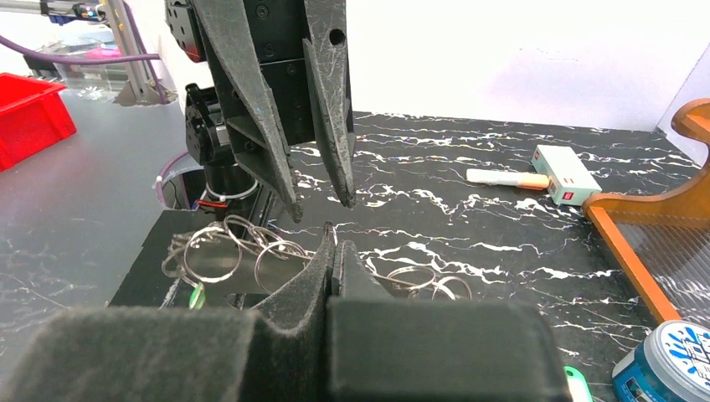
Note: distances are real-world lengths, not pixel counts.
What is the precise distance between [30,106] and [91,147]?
0.089 metres

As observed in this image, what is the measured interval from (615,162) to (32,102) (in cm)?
92.0

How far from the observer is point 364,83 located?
2.293 feet

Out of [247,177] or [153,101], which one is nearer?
[247,177]

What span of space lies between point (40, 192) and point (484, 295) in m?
0.573

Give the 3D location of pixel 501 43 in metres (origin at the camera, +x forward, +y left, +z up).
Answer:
(0.650, -0.262, 0.291)

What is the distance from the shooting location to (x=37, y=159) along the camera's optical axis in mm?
530

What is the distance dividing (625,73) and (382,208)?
571 mm

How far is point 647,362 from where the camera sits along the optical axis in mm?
283

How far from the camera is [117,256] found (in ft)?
1.308

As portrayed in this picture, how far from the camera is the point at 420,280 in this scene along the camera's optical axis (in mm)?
397

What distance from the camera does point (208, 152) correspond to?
40.1cm

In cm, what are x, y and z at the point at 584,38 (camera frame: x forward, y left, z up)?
(64.2, -41.0, 29.6)

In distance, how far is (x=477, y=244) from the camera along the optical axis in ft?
1.458

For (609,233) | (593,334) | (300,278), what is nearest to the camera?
(300,278)

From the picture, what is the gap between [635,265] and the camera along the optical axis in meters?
0.400

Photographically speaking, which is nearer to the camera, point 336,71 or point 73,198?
point 336,71
